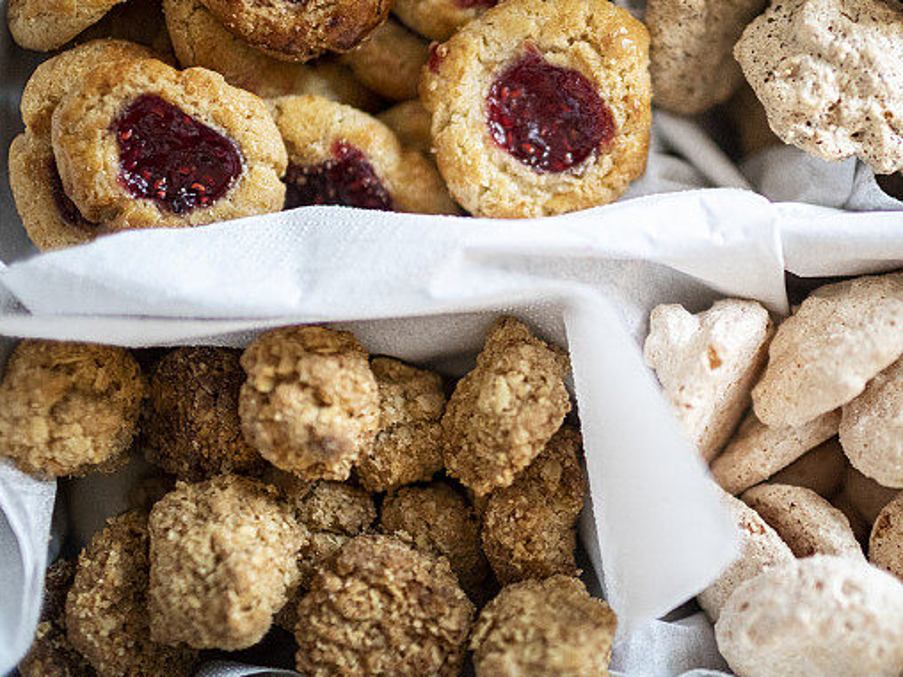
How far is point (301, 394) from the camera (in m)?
0.429
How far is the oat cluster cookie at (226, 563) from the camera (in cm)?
42.7
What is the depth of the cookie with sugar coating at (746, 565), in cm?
43.9
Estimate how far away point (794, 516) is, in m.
0.444
